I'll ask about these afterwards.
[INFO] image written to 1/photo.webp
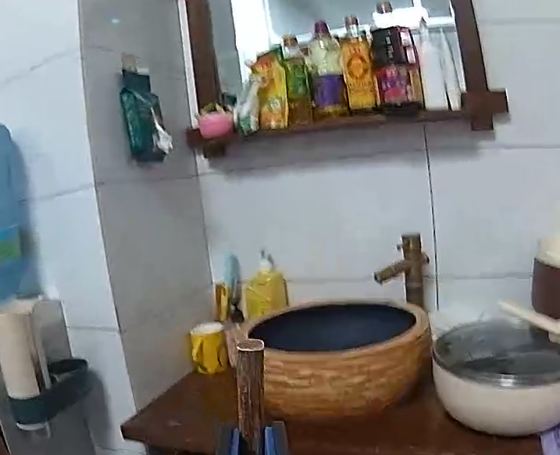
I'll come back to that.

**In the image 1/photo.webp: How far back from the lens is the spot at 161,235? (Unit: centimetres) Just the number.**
109.2

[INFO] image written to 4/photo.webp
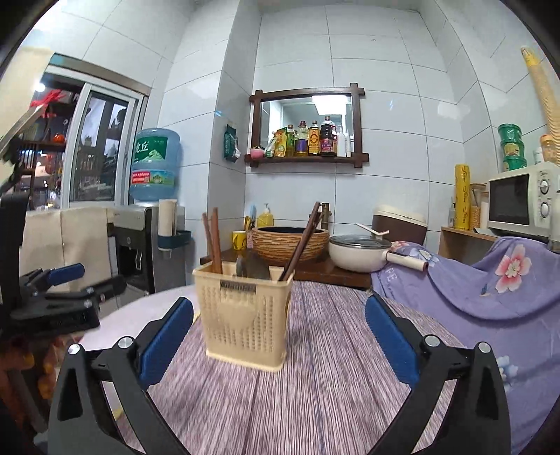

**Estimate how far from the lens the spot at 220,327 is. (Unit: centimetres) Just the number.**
29.6

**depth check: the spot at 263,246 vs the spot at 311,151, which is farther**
spot at 311,151

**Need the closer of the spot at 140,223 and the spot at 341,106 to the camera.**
spot at 140,223

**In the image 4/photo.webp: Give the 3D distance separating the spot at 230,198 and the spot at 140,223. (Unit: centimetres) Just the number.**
55.7

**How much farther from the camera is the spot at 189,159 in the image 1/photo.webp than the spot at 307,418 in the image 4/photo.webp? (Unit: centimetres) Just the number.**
104.2

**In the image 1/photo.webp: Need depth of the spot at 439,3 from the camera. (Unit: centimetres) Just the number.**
101.9

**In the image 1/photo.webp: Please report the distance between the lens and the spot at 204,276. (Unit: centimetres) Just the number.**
124.2

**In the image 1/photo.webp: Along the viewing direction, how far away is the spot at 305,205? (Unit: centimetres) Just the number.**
117.6

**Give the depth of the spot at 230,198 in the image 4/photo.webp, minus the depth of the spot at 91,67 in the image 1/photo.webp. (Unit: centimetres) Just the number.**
34.0

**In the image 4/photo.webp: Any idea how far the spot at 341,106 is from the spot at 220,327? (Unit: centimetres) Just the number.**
137.7

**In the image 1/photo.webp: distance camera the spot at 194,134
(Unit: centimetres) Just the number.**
118.4

